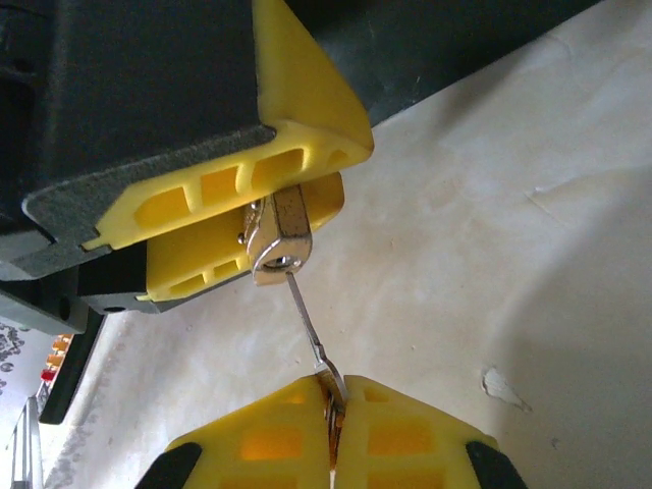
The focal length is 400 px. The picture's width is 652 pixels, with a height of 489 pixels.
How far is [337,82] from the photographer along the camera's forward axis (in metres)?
0.090

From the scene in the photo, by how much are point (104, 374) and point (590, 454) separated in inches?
13.71

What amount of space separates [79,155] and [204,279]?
65 millimetres

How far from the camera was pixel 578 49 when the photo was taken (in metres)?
0.100

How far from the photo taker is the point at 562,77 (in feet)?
0.329

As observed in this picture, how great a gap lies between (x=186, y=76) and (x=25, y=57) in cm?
2.7

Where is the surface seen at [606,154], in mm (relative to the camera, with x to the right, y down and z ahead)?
(61, -20, 86)

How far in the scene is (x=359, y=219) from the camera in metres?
0.143

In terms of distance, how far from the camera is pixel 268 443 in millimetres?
71

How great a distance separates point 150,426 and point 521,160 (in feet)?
0.724

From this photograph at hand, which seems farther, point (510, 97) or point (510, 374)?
point (510, 97)

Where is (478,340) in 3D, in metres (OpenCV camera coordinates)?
(0.035, 0.021, 0.093)

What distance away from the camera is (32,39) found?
0.067 m

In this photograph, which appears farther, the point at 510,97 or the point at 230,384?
the point at 230,384

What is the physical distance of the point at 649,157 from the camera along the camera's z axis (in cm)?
7.9

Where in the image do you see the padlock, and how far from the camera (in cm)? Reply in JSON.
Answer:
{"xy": [280, 237], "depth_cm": 8.5}

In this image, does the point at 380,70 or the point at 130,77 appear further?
the point at 380,70

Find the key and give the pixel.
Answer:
(307, 319)

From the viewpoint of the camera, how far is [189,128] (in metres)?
0.062
